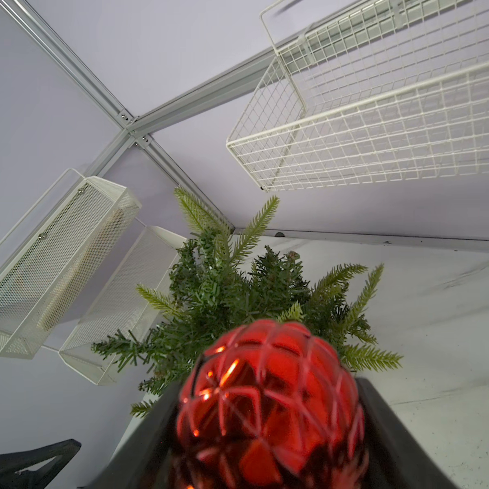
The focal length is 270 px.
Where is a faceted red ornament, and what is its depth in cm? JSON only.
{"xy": [269, 420], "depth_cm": 6.4}
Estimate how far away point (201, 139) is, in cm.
62.4
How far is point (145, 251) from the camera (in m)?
0.71
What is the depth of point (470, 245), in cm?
48.8
